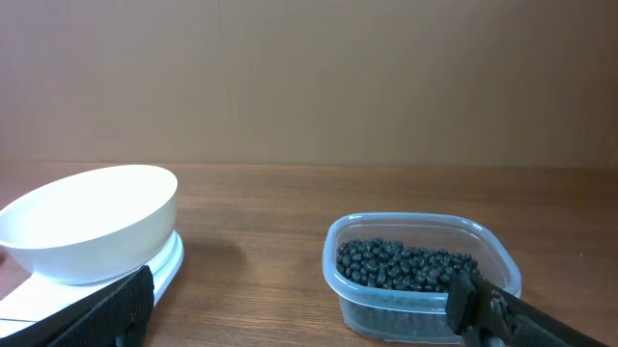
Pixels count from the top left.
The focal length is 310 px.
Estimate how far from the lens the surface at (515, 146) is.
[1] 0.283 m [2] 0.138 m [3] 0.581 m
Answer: 3
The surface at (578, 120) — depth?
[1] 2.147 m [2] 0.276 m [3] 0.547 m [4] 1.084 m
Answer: 3
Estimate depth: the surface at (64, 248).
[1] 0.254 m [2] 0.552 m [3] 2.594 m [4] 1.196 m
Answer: 1
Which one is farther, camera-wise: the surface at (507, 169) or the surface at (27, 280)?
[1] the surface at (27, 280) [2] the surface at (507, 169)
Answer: 2
